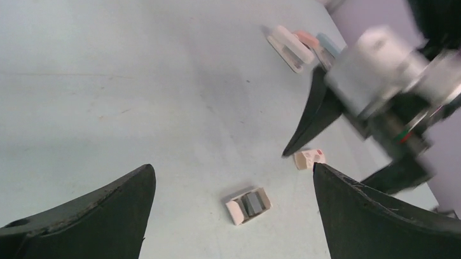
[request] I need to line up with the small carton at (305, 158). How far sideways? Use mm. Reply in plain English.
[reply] Centering the tool tip on the small carton at (305, 158) calls for a sideways translation of 112mm right.
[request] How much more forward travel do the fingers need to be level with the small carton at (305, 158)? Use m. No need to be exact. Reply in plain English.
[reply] Projected onto the approach axis, the distance from the fingertips to the small carton at (305, 158) comes to 0.17m.
